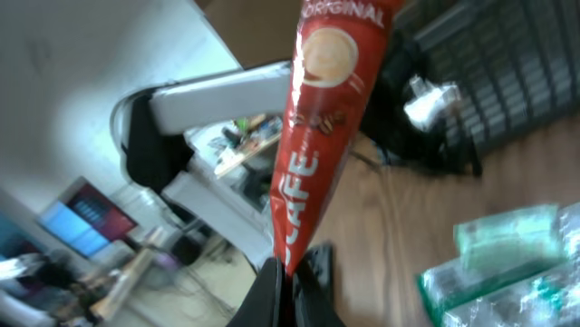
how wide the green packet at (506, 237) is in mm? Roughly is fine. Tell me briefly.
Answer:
Roughly 63 mm.
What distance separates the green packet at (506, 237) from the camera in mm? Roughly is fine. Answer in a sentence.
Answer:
The camera is 365 mm from the green packet at (506, 237).
